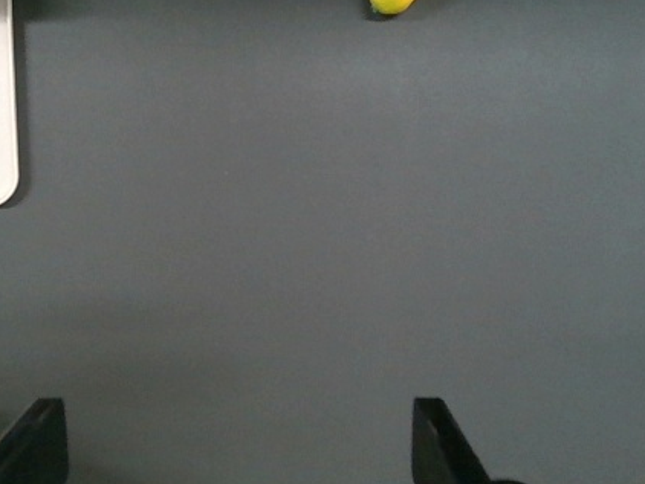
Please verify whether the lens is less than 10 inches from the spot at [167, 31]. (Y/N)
N.
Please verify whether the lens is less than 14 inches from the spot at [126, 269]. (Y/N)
N.
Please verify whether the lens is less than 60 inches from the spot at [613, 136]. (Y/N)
Y.
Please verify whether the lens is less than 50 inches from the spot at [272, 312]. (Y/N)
Y.
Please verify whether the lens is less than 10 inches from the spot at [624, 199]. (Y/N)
N.
